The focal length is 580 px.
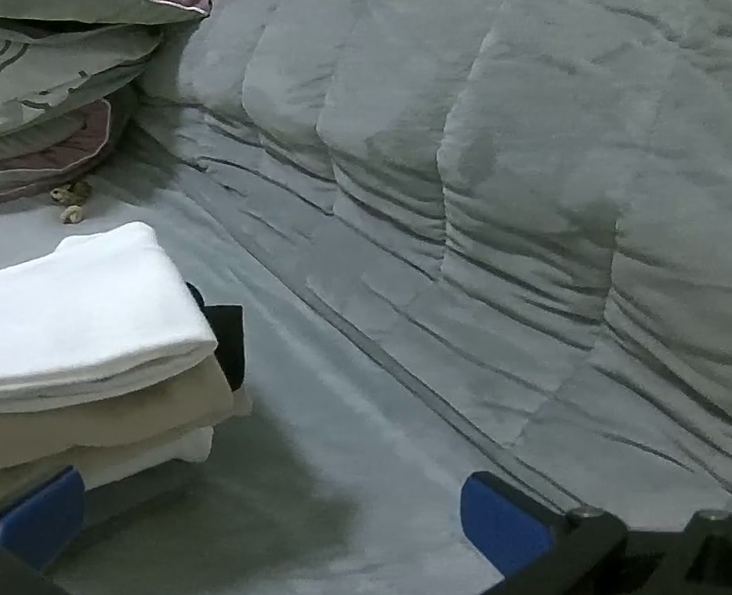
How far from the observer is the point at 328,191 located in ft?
1.791

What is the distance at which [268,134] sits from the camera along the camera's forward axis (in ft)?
1.935

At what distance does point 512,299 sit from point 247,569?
24.7 centimetres

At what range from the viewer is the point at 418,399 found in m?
0.429

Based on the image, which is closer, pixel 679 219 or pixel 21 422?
pixel 21 422

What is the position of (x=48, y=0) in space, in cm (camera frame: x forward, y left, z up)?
(57.7, 37.3, 37.7)

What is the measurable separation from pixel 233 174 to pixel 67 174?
331 millimetres

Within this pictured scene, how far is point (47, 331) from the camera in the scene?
22.2 cm

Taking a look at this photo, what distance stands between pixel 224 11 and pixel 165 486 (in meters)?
0.572

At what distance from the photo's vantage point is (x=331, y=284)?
0.511m

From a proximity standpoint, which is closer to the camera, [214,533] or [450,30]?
[214,533]

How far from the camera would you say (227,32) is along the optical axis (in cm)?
63.0

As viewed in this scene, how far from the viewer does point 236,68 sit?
0.603 meters

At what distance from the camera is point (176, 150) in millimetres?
766

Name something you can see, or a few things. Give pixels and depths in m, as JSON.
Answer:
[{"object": "bunched grey quilted duvet", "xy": [580, 125], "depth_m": 0.327}]

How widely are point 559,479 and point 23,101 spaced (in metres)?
0.775

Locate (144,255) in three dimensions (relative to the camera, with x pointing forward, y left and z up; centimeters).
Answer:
(27.5, 10.9, 2.2)

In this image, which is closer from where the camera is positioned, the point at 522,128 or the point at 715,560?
the point at 715,560
